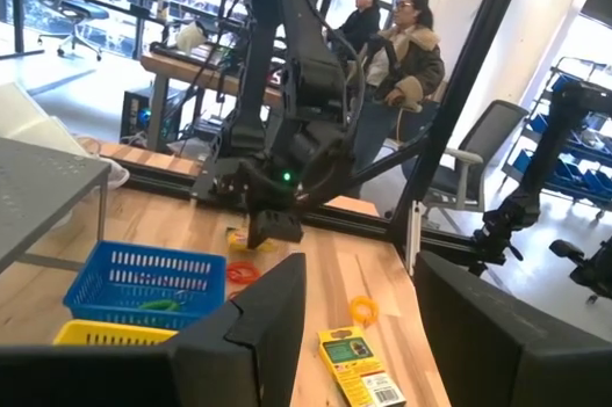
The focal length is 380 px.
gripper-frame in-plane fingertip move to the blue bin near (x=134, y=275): 10.2in to the left, 7.5in down.
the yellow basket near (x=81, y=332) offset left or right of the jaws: 9.5in to the left.
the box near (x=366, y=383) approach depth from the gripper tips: 9.7in.
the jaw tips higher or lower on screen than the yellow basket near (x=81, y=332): Higher.
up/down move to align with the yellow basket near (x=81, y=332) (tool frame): 6.9in down.
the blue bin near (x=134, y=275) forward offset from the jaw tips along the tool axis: 12.3in.
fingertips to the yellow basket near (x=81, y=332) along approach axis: 7.2in.
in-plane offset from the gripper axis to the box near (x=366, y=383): 1.2in to the right, 11.7in down.
